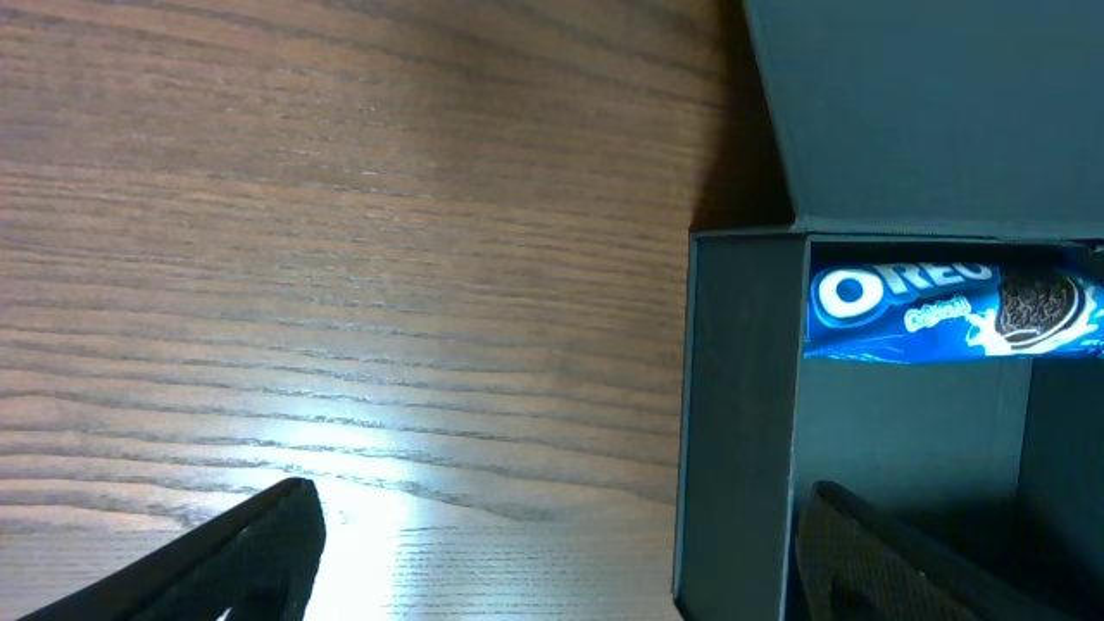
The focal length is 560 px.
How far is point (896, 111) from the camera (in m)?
0.197
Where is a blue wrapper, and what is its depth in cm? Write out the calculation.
Pixel: (903, 313)
Edge pixels: (953, 264), (953, 359)
Size in the image = 359 − 264 = 95 px
Actual size ≈ 4.1 cm
Distance = focal length × actual size ÷ size in the image = 560 × 4.1 ÷ 95 = 24.2 cm
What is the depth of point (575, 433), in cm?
25.6
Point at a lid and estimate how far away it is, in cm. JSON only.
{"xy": [937, 94], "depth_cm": 20.4}
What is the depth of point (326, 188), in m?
0.223
